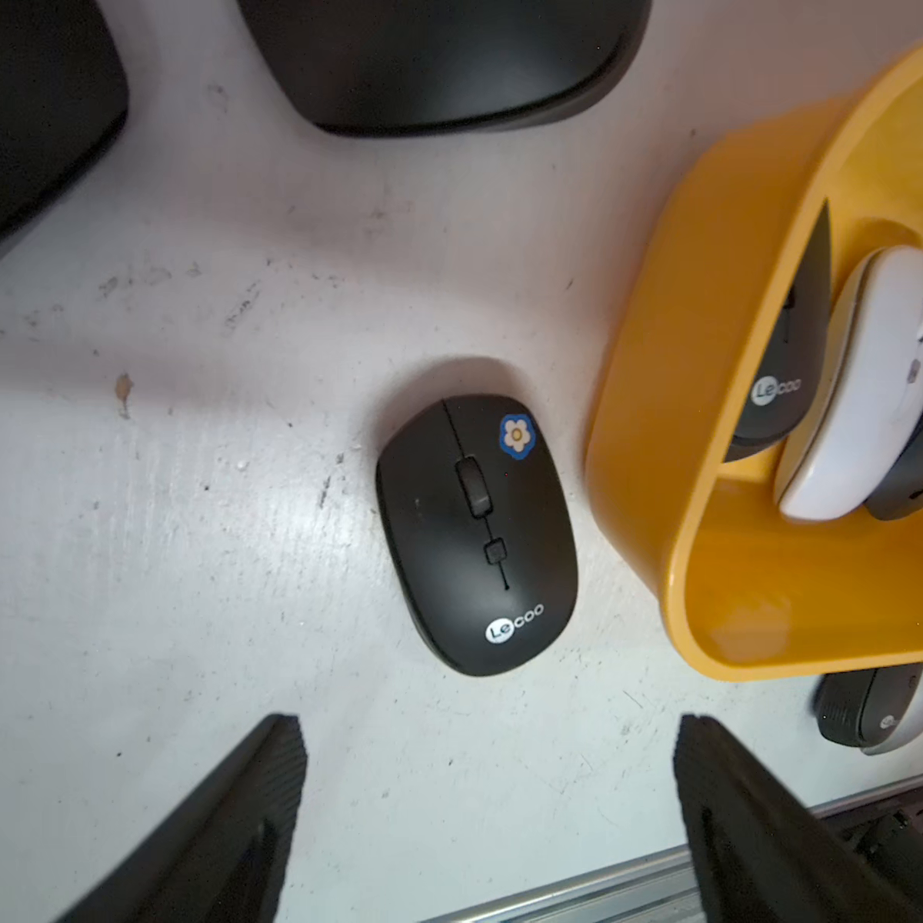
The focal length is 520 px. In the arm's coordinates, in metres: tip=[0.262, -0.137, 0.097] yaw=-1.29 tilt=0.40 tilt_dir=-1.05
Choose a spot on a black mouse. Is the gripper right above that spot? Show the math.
Black mouse: pixel (475, 517)
Where the gripper would land: (400, 558)
Offset right in the image ≈ 0.023 m
Offset up in the image ≈ 0.010 m
Image right, in the arm's axes = (cos(yaw), sin(yaw)) = (cos(-1.29), sin(-1.29)) = (0.277, -0.961)
Image up, in the arm's axes = (-sin(yaw), cos(yaw)) = (0.961, 0.277)
Move = offset right × image right + offset up × image up = 0.023 × (0.277, -0.961) + 0.010 × (0.961, 0.277) = (0.016, -0.019) m
Target = tip + move = (0.262, -0.137) + (0.016, -0.019) = (0.278, -0.156) m
Length of the move = √(0.016² + (-0.019)²) = 0.025 m
Lined up (within 0.02 m)? 0.025 ≥ 0.02, so no
